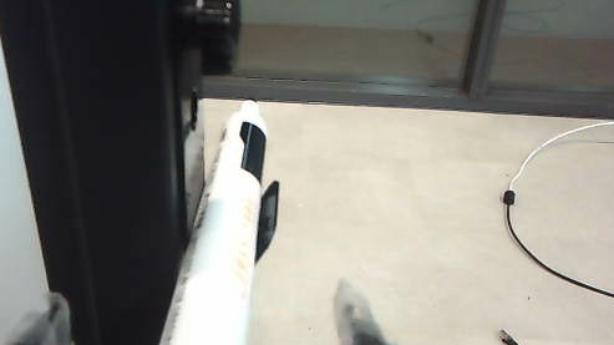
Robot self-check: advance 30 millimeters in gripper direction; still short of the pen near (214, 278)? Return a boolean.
False
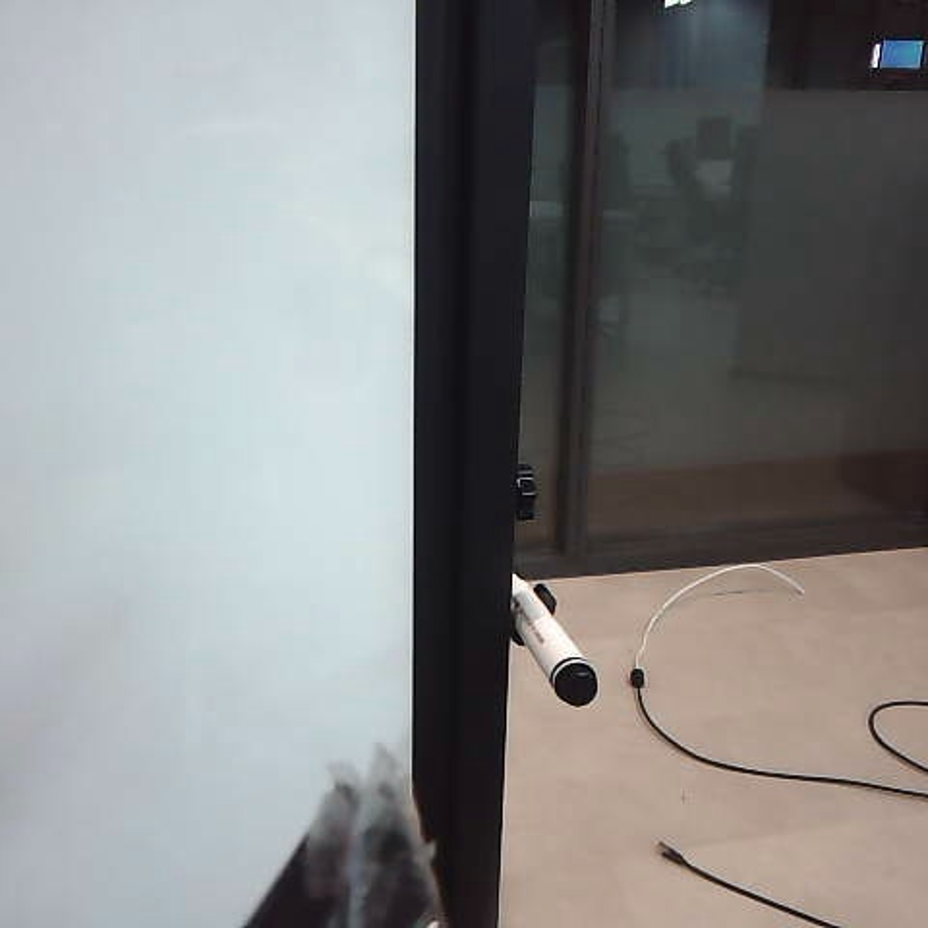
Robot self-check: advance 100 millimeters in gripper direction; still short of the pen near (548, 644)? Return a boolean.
True
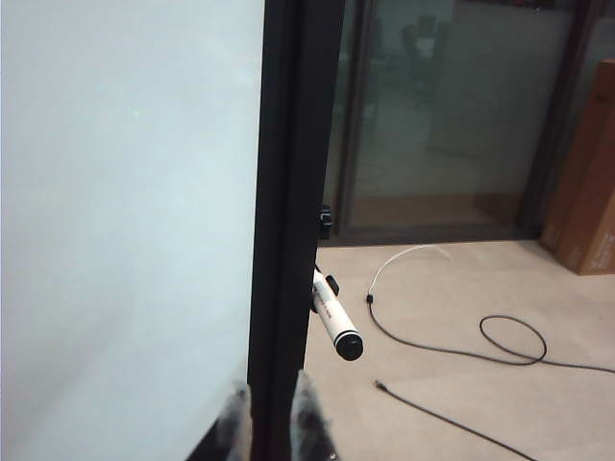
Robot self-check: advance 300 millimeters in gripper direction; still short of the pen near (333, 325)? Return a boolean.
False
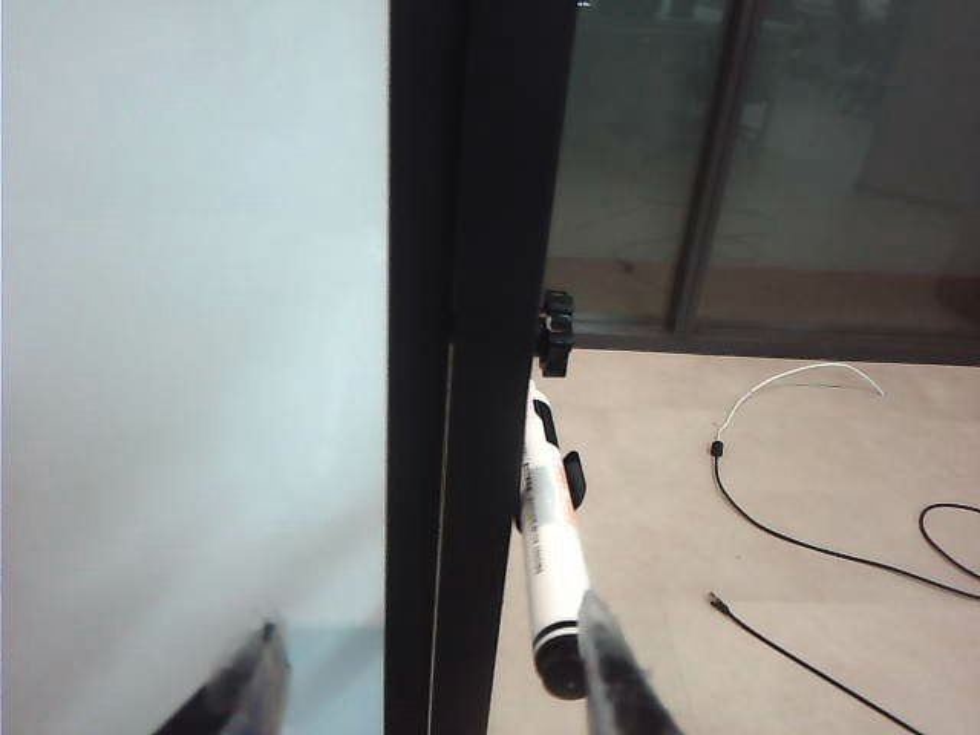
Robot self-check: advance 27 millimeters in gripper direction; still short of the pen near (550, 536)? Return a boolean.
True
